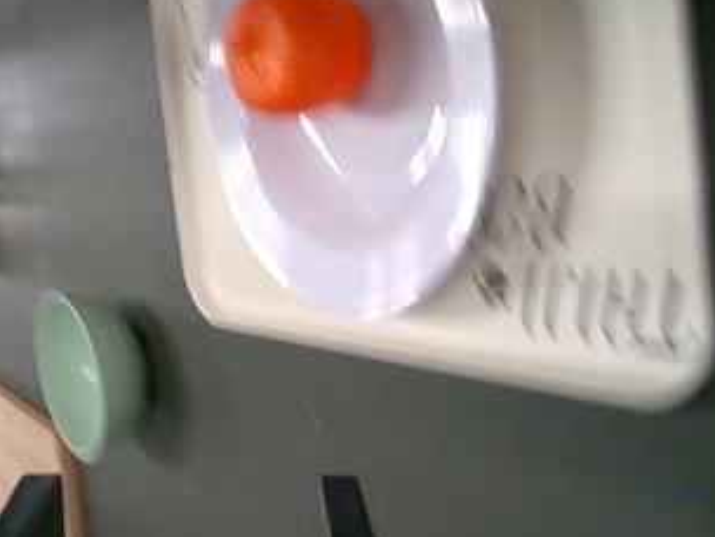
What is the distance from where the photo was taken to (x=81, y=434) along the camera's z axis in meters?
0.737

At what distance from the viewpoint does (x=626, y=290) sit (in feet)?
1.200

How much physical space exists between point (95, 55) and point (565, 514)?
49.9cm

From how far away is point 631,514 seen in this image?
38.9cm

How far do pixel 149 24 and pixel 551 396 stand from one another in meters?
0.393

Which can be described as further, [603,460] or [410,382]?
[410,382]

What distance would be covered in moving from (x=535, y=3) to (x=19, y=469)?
84.0 centimetres

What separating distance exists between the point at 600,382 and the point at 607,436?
0.024 m

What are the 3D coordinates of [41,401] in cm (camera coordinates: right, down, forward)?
(-33.7, 14.2, 94.1)

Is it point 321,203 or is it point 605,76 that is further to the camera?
point 321,203

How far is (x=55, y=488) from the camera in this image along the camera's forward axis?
165 mm

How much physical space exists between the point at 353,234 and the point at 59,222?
0.442m

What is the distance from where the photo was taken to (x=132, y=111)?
672mm

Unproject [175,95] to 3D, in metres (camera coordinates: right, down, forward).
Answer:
(-0.126, -0.119, 0.612)

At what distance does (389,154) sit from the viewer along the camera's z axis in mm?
454

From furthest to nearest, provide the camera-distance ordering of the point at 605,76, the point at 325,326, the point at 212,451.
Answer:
the point at 212,451, the point at 325,326, the point at 605,76

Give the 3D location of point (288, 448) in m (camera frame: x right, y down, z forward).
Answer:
(-0.045, 0.113, 0.581)

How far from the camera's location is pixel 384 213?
45.8 cm

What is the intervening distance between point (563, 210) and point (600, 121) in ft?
0.133

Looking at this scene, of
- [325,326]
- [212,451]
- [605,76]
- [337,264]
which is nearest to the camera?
[605,76]

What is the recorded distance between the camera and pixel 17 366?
99.1 cm

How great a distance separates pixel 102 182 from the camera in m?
0.735

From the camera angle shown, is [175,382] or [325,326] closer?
[325,326]
